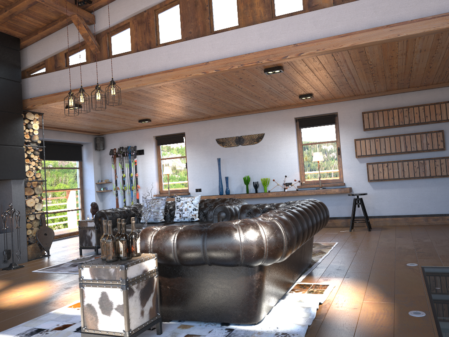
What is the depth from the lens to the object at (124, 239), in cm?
278.9
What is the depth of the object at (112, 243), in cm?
275.4
